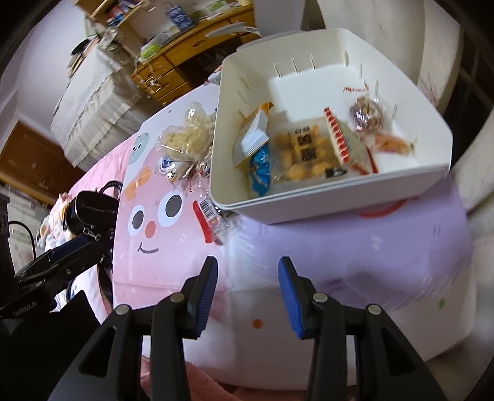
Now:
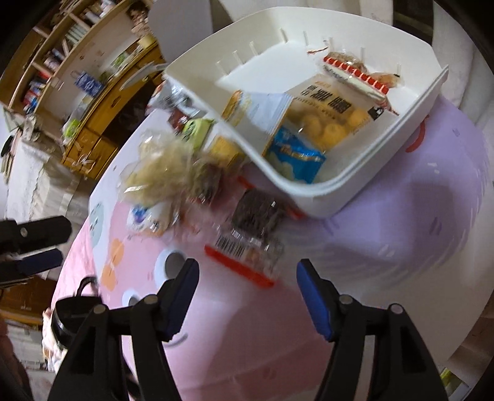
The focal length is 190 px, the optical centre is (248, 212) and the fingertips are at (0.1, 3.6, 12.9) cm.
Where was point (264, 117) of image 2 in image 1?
[248, 143]
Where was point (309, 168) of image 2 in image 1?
[260, 188]
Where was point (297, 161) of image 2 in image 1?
[255, 180]
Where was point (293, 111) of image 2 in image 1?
[283, 141]
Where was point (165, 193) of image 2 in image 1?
[184, 158]
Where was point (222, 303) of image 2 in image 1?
[183, 240]
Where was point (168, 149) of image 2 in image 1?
[200, 128]
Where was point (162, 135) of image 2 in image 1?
[200, 115]
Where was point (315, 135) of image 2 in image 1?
[284, 167]
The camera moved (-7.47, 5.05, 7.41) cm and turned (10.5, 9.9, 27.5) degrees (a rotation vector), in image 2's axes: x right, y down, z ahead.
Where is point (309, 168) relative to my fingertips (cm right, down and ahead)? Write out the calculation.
Match in image 1: (260, 188)
Lens distortion: small
Corrected for the turn = (260, 188) rotated by (-10.5, -9.9, -27.5) degrees = (224, 227)
Shift in x = 224 − 309 = -85 px
Pixels from centre = 224 − 248 = -24 px
Depth = (focal length × move right − pixels from centre × move ahead) / shift = (190 × (-7.47) − (-24) × 7.41) / (-85) = (-1419.3 − (-177.84)) / (-85) = -1241.46 / (-85) = 14.6 cm
Right of the camera ≈ 5.0 cm
Down from the camera ≈ -3.6 cm
From the fingertips = (right, down, depth) − fingertips = (5.0, -3.6, 14.6) − (0.1, 3.6, 12.9) = (4.9, -7.2, 1.7) cm
Between the fingers? no
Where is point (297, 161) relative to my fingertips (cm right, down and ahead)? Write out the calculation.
Match in image 1: (255, 180)
Lens distortion: small
Corrected for the turn = (255, 180) rotated by (-10.5, -9.9, -27.5) degrees = (216, 222)
Shift in x = 216 − 297 = -81 px
Pixels from centre = 216 − 248 = -32 px
Depth = (focal length × move right − pixels from centre × move ahead) / shift = (190 × (-7.47) − (-32) × 7.41) / (-81) = (-1419.3 − (-237.12)) / (-81) = -1182.18 / (-81) = 14.6 cm
Right of the camera ≈ 4.0 cm
Down from the camera ≈ -4.2 cm
From the fingertips = (right, down, depth) − fingertips = (4.0, -4.2, 14.6) − (0.1, 3.6, 12.9) = (3.9, -7.8, 1.7) cm
Between the fingers? no
